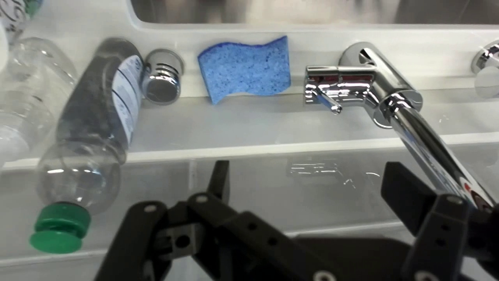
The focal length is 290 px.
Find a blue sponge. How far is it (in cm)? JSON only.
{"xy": [243, 68], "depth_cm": 34.9}
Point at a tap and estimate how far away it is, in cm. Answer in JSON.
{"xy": [364, 83], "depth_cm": 31.4}
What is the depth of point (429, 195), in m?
0.125
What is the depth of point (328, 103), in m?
0.325
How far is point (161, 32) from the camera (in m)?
0.323
